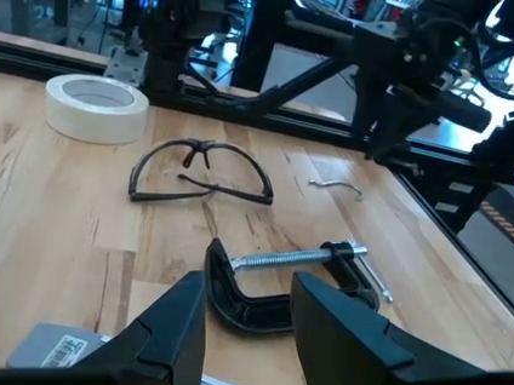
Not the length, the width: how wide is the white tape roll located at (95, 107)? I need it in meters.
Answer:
I'd estimate 0.108 m.
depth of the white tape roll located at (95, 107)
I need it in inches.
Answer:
Looks like 16.6 in.
